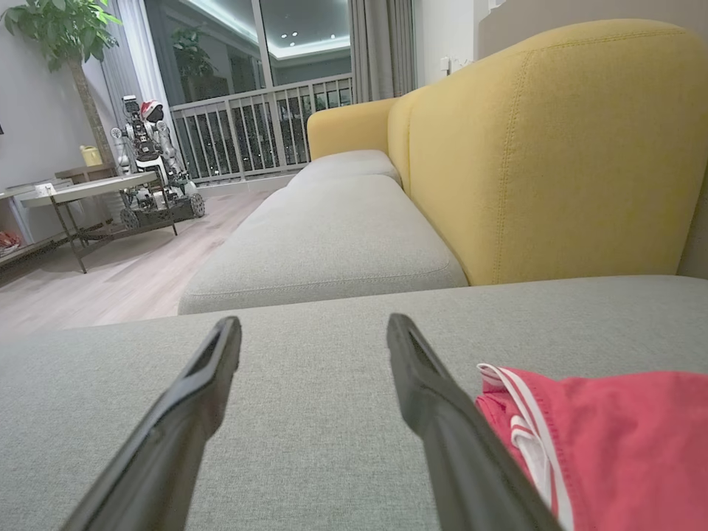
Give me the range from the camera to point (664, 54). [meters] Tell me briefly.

Maybe 0.520 metres.

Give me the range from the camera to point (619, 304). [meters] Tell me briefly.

Maybe 0.414 metres.

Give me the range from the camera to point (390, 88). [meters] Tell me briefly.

Maybe 3.599 metres.

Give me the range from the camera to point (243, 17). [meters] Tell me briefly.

Maybe 3.687 metres.

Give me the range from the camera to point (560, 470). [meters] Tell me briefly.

Maybe 0.200 metres.

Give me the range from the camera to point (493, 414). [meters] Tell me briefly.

Maybe 0.248 metres.

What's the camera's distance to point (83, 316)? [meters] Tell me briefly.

1.410 metres.

